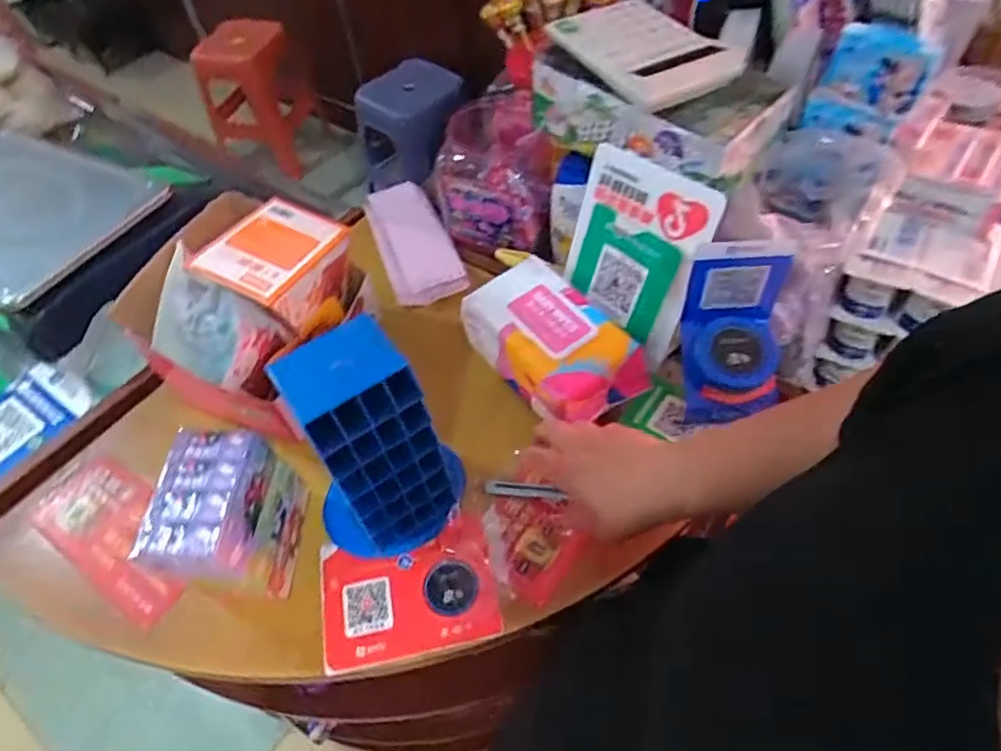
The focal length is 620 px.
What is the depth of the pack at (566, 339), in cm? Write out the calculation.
Edges: (487, 281), (616, 405)
Physical size ≈ 19.2 cm
Size in the image = sqrt((616 - 487)^2 + (405 - 281)^2) = 179 px
Depth = focal length * physical size / size in the image = 620 * 19.2 / 179 = 66.5 cm
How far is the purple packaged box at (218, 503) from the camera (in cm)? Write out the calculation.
Edges: (151, 494), (303, 525)
Physical size ≈ 13.5 cm
Size in the image = sqrt((303 - 151)^2 + (525 - 494)^2) = 155 px
Depth = focal length * physical size / size in the image = 620 * 13.5 / 155 = 54.0 cm
